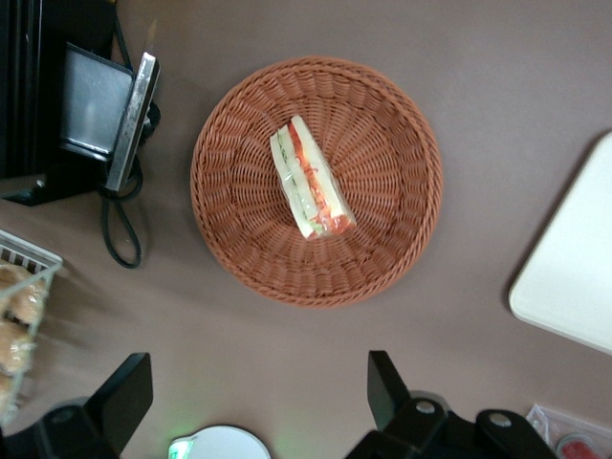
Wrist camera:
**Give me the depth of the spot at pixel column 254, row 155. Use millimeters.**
463 millimeters

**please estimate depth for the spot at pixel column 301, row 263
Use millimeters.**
501 millimeters

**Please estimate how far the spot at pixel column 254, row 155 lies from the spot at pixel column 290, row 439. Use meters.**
0.46 meters

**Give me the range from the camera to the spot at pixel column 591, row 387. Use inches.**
21 inches

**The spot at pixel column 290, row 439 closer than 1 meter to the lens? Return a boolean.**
true

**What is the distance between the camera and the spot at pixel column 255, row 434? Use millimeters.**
603 millimeters

